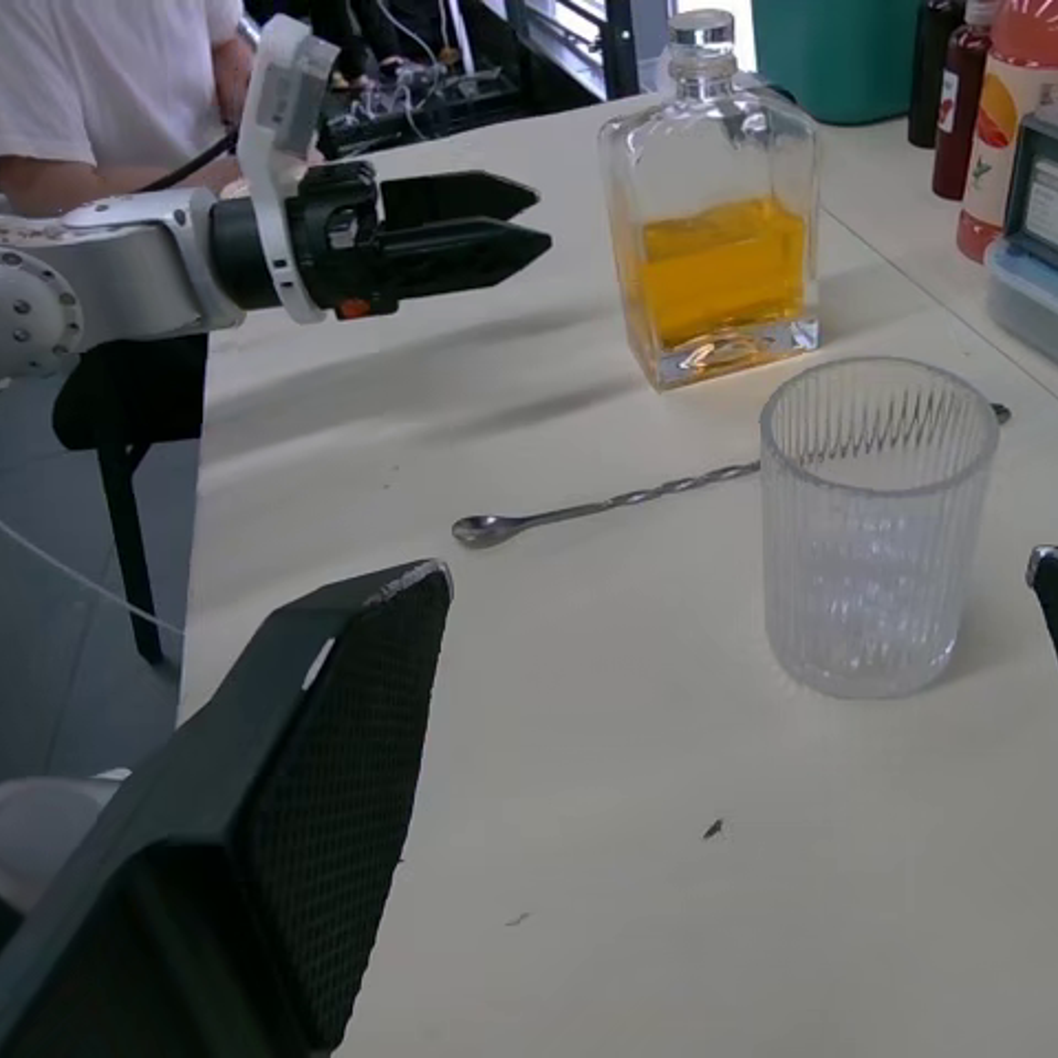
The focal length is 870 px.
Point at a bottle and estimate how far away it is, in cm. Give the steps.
Pixel: (708, 170)
Endpoints: (610, 209), (815, 182)
Apparent size = sqrt((815 - 610)**2 + (209 - 182)**2) = 207 px
Actual size ~ 9.8 cm
Depth = focal length * actual size / apparent size = 870 * 9.8 / 207 = 41.2 cm
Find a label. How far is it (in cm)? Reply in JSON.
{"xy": [1017, 89], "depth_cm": 43.4}
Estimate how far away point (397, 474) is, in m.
0.40
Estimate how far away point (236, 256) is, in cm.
37.2
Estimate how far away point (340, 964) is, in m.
0.07
